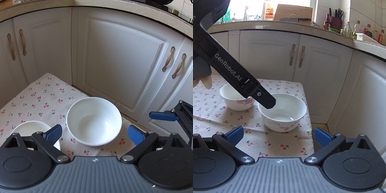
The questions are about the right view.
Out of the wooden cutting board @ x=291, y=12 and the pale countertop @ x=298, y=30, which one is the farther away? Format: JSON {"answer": "wooden cutting board"}
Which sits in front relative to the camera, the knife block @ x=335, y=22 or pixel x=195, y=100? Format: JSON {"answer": "pixel x=195, y=100"}
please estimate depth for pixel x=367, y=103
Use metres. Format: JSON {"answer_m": 0.47}
